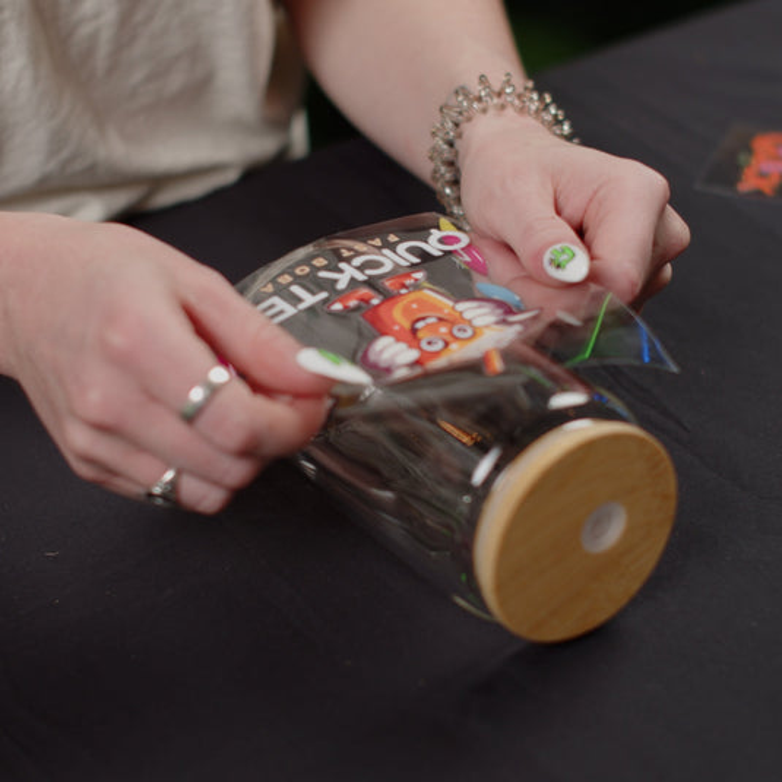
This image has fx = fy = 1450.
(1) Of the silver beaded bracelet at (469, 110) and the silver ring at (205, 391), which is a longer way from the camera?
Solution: the silver beaded bracelet
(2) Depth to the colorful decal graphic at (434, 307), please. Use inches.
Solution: approx. 18.3in
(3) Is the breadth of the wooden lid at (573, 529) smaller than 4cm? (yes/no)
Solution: no
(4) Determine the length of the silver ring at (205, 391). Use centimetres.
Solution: approx. 1.9cm
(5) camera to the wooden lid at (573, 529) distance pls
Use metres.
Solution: approx. 0.432m
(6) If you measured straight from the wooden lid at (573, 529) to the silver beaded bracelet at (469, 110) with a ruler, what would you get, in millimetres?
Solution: approx. 217mm
